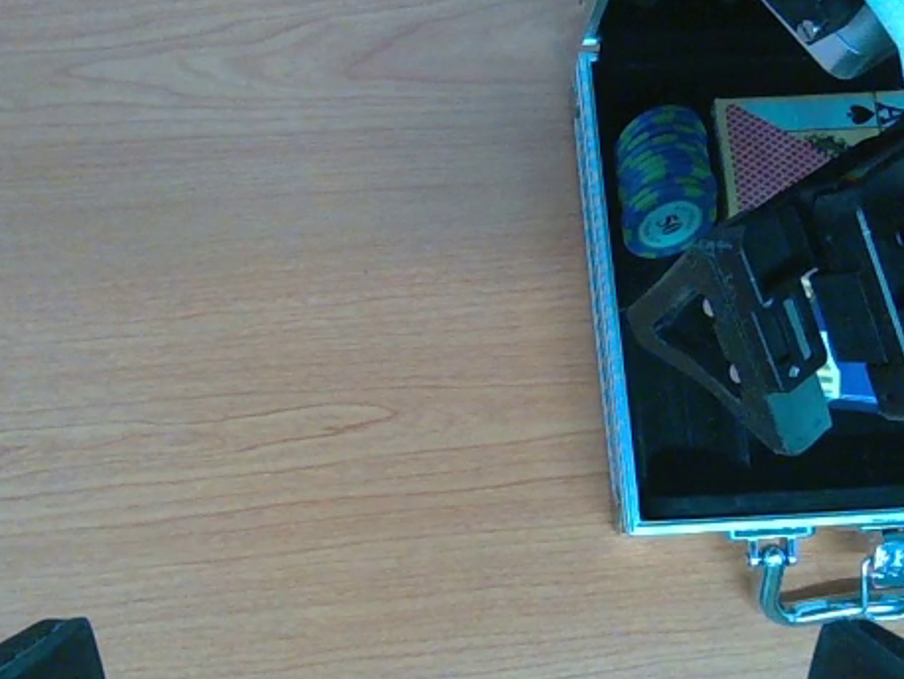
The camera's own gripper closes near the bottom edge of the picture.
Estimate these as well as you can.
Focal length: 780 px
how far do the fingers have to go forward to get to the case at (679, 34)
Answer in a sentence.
The case at (679, 34) lies ahead of the gripper tips, along the gripper axis, by 28.4 cm.
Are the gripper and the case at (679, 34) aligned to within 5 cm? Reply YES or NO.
NO
